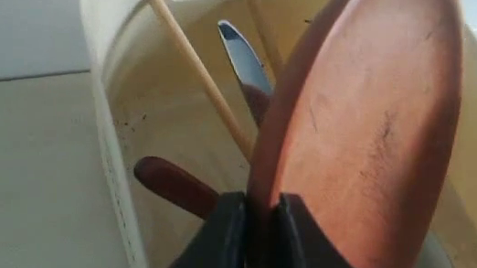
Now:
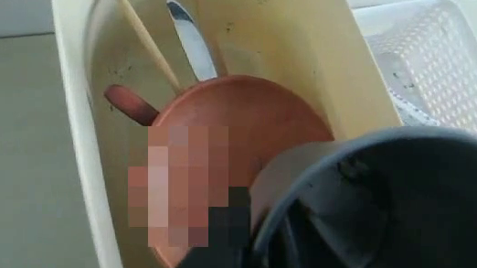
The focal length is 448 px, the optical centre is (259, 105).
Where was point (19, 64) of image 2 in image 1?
[0, 116]
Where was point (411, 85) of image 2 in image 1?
hidden
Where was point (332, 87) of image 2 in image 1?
hidden
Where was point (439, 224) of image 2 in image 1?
out of view
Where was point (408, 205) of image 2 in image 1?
out of view
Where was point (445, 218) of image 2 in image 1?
out of view
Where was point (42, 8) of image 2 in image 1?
[36, 40]
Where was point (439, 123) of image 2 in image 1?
out of view
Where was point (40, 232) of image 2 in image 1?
out of view
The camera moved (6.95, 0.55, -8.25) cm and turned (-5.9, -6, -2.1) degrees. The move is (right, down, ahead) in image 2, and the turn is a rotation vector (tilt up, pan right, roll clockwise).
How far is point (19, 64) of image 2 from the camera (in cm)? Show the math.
Same point in image 1: (0, 116)
Lens distortion: small
With the camera's turn undone = (0, 116) rotated by (5.9, 6, 2.1) degrees = (59, 62)
Shift in x = 59 - 19 = 40 px
Pixels from centre = 59 - 259 = -200 px
Depth = (focal length * move right - pixels from centre * move ahead) / shift = (448 * 6.95 - (-200) * (-8.25)) / 40 = (3113.6 - 1650) / 40 = 1463.6 / 40 = 36.6 cm
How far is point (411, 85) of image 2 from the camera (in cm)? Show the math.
Same point in image 1: hidden, so can't triangulate
Depth by eye ~ 44.8 cm
